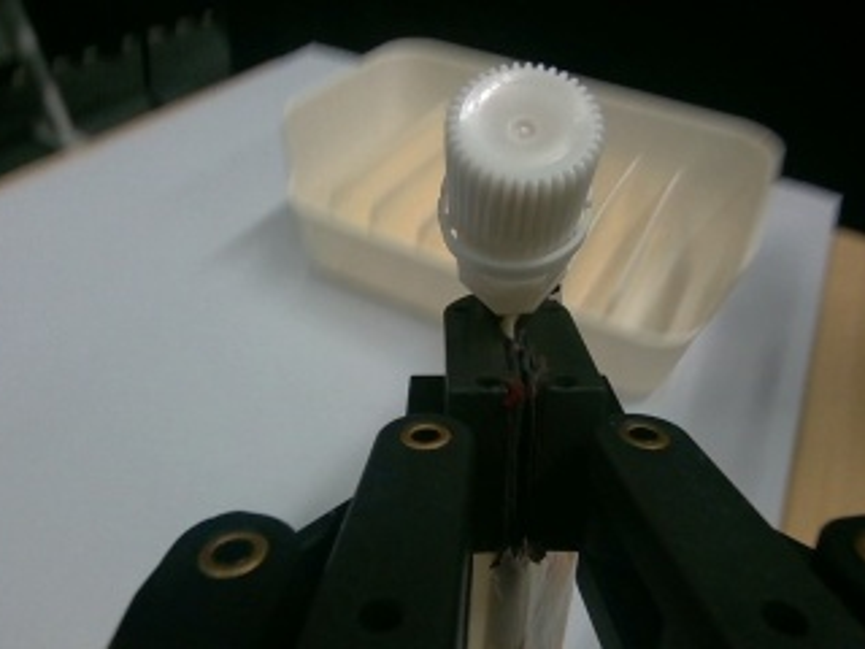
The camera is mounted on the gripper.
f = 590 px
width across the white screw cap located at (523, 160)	2.1 centimetres
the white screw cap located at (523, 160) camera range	7.9 centimetres
